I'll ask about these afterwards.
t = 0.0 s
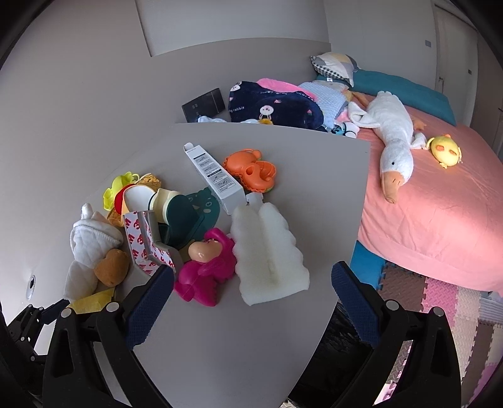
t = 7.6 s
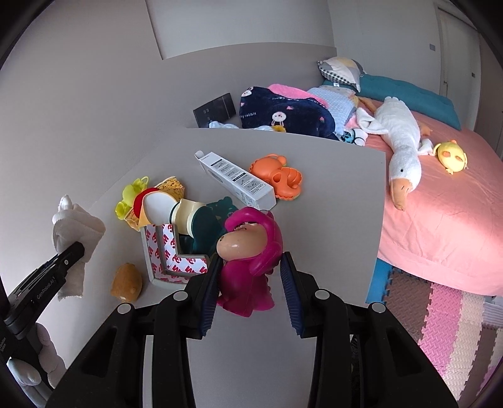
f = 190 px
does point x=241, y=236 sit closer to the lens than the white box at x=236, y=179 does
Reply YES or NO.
YES
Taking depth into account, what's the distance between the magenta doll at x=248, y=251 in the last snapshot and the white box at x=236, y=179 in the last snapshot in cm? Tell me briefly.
Close to 14 centimetres.
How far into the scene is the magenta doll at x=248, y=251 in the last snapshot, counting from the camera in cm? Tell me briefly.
Depth: 10 centimetres.
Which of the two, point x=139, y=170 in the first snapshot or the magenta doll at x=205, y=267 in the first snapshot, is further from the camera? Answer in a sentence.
My answer is point x=139, y=170 in the first snapshot.
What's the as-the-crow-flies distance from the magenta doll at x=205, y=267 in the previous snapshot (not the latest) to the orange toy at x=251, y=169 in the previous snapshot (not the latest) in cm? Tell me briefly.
13 centimetres
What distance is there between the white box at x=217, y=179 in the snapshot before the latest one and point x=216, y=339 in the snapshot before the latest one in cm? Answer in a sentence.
That's roughly 16 centimetres.
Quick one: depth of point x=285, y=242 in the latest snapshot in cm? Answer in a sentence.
The camera is 19 centimetres from point x=285, y=242 in the latest snapshot.
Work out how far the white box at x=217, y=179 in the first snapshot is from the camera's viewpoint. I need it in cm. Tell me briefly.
Depth: 21 centimetres.
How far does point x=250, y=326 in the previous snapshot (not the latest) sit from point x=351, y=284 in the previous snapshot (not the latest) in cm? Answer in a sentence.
I get 9 centimetres.
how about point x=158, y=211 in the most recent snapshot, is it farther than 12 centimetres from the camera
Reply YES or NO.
YES
